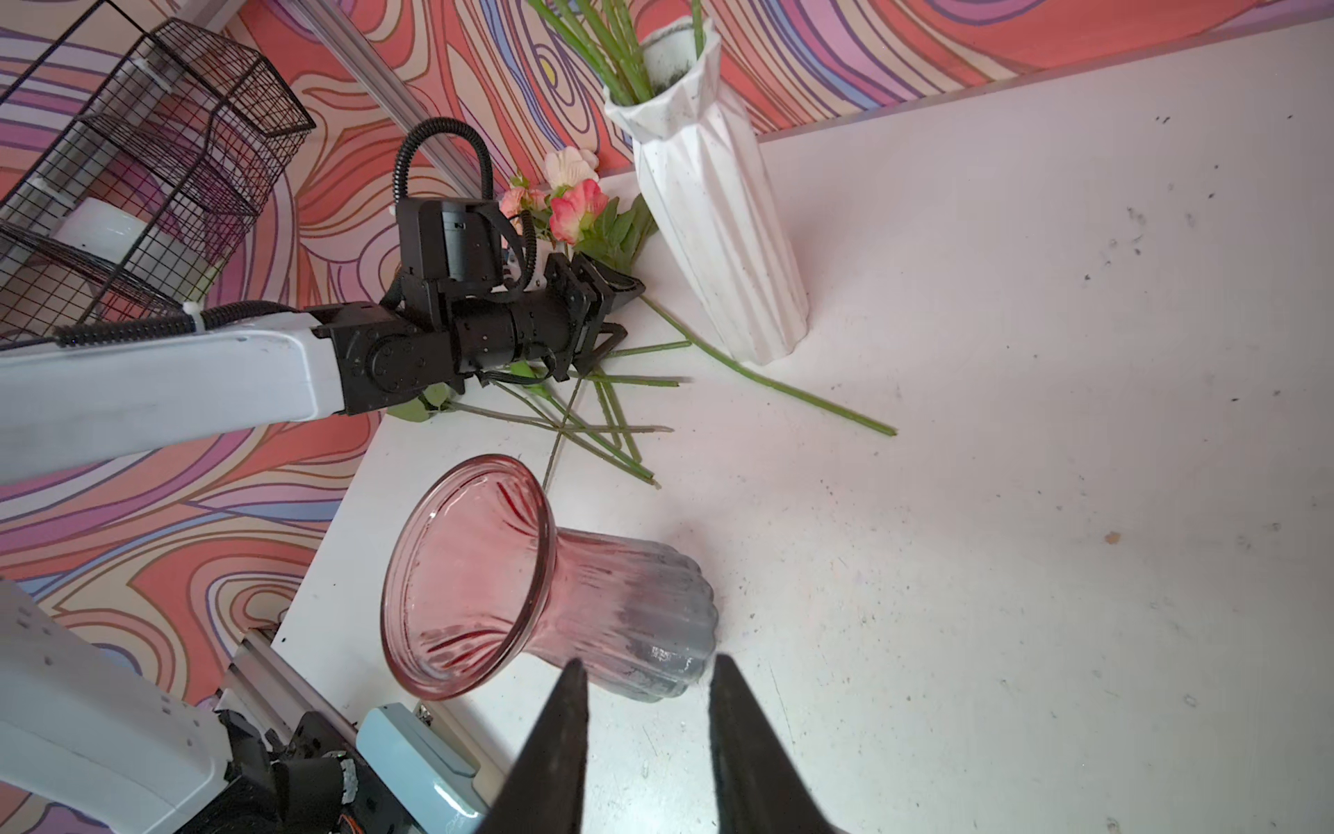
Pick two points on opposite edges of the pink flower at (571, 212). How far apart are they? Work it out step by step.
Physical size ≈ 8.0 cm
Opposite edges: (554, 235), (595, 182)
Apparent size = √((595 − 554)² + (235 − 182)²) = 67 px
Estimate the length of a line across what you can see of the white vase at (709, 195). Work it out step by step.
Physical size ≈ 7.4 cm
Opposite edges: (654, 216), (766, 175)
Apparent size = √((766 − 654)² + (216 − 175)²) = 119 px
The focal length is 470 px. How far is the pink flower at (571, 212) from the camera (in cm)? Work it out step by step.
Depth = focal length × physical size / apparent size = 470 × 8.0 / 67 = 56.1 cm
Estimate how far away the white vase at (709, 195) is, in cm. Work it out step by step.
Depth = focal length × physical size / apparent size = 470 × 7.4 / 119 = 29.2 cm
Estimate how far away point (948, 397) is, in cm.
34.1
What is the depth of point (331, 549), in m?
0.626
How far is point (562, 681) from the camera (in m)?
0.087
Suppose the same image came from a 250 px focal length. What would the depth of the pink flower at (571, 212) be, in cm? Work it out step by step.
Depth = focal length × physical size / apparent size = 250 × 8.0 / 67 = 29.9 cm
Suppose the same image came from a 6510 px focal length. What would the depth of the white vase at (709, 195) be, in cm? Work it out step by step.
Depth = focal length × physical size / apparent size = 6510 × 7.4 / 119 = 404.8 cm
